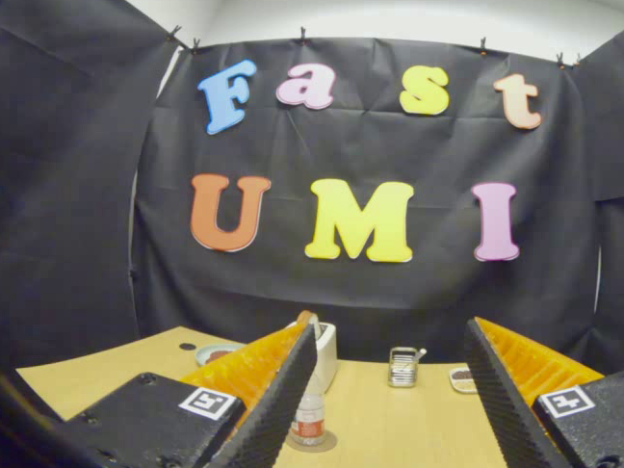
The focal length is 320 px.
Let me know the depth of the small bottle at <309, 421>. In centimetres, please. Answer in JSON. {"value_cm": 44.8}
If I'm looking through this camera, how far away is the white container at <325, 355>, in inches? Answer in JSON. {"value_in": 27.5}
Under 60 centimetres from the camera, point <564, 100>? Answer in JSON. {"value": false}
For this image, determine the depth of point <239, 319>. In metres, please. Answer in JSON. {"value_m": 1.097}
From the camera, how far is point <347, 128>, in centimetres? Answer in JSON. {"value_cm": 112.4}
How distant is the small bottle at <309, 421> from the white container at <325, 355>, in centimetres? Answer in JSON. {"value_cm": 25.8}
